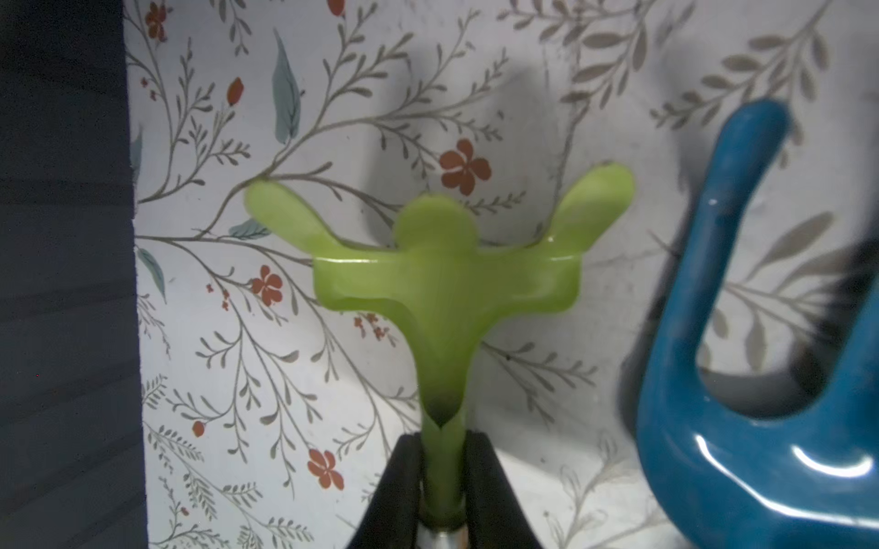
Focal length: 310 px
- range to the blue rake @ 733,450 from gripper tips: 7.5 cm
